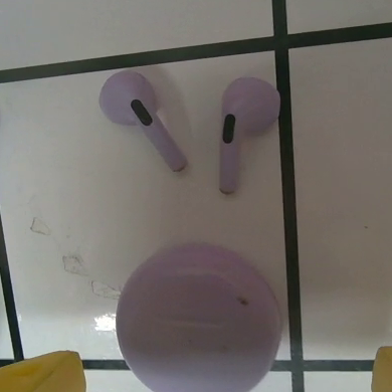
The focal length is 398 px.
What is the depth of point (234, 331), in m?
0.111
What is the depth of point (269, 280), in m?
0.126
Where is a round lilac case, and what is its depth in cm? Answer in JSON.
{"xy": [200, 300], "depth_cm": 11.1}
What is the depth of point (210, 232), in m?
0.126
